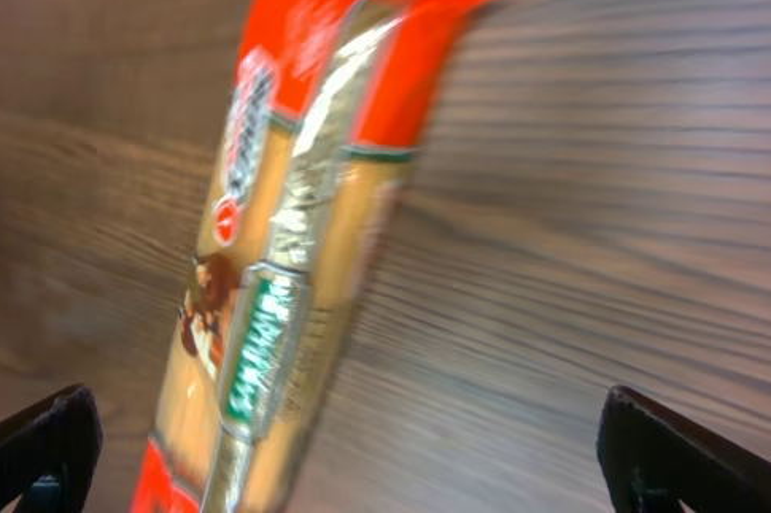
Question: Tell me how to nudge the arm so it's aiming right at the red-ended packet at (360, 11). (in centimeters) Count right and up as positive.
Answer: 0, 6

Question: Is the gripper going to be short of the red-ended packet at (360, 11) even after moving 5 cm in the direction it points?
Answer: yes

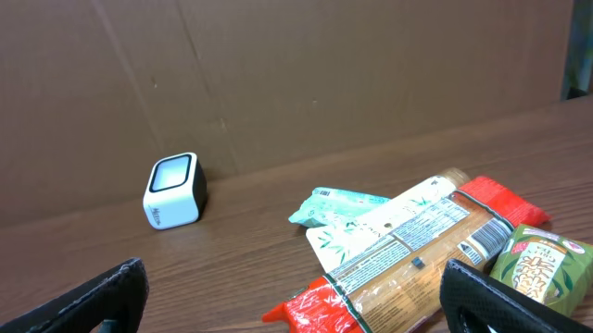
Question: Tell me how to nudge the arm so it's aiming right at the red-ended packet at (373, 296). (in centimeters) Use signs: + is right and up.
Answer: 7, -13

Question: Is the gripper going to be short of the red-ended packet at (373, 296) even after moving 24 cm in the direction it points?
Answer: no

